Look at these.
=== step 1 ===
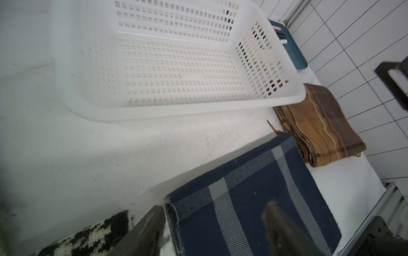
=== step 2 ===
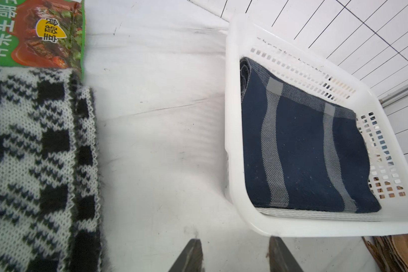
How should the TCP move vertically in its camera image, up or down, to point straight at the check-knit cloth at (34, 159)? up
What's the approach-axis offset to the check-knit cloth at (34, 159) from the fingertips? around 5.2cm
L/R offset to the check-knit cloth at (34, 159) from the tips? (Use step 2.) 15.2cm to the left
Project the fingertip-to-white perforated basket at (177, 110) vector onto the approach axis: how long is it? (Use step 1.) around 8.0cm
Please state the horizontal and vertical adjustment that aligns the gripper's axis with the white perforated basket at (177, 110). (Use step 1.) 3.2cm to the left; 3.4cm up
